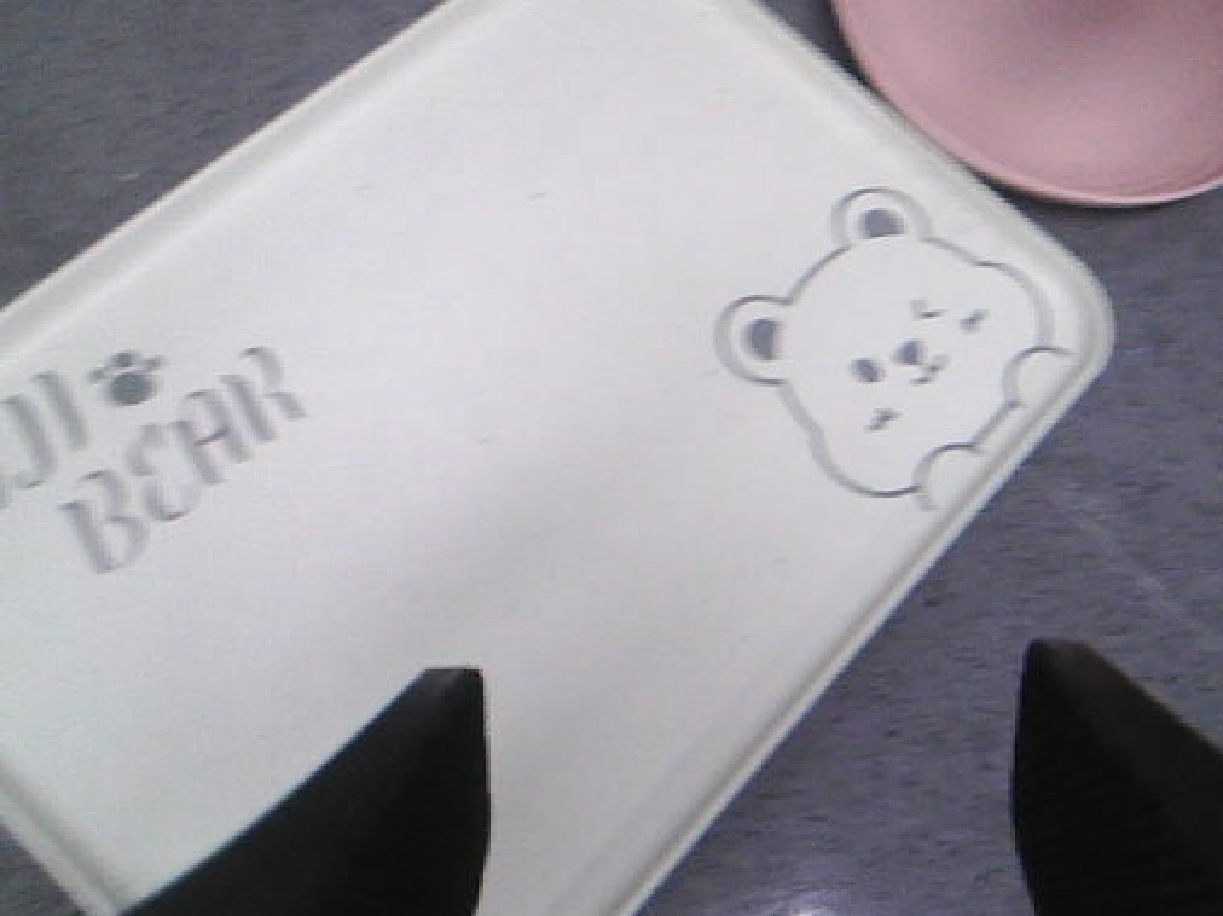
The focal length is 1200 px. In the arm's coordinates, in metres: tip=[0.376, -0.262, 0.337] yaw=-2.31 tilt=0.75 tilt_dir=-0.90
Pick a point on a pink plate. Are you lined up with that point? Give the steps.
Pink plate: at (1103, 54)
Where the gripper would land if lowered vertically: (602, 830)
Gap right in the picture ≈ 0.193 m
Gap up in the picture ≈ 0.310 m
Picture right, in the arm's axes = (cos(yaw), sin(yaw)) = (cos(-2.31), sin(-2.31)) = (-0.674, -0.739)
Picture up, in the arm's axes = (-sin(yaw), cos(yaw)) = (0.739, -0.674)
Move = gap right × picture right + gap up × picture up = 0.193 × (-0.674, -0.739) + 0.310 × (0.739, -0.674) = (0.099, -0.352) m
Target = tip + move = (0.376, -0.262) + (0.099, -0.352) = (0.475, -0.614) m
Distance to move = √(0.099² + (-0.352)²) = 0.366 m
Lined up (within 0.02 m)? 0.366 ≥ 0.02, so no
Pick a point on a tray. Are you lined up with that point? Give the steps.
Tray: at (583, 361)
Where the gripper would land if lowered vertically: (602, 830)
Gap right in the picture ≈ -0.013 m
Gap up in the picture ≈ 0.154 m
Picture right, in the arm's axes = (cos(yaw), sin(yaw)) = (cos(-2.31), sin(-2.31)) = (-0.674, -0.739)
Picture up, in the arm's axes = (-sin(yaw), cos(yaw)) = (0.739, -0.674)
Move = gap right × picture right + gap up × picture up = -0.013 × (-0.674, -0.739) + 0.154 × (0.739, -0.674) = (0.123, -0.094) m
Target = tip + move = (0.376, -0.262) + (0.123, -0.094) = (0.499, -0.356) m
Distance to move = √(0.123² + (-0.094)²) = 0.155 m
Lined up (within 0.02 m)? 0.155 ≥ 0.02, so no
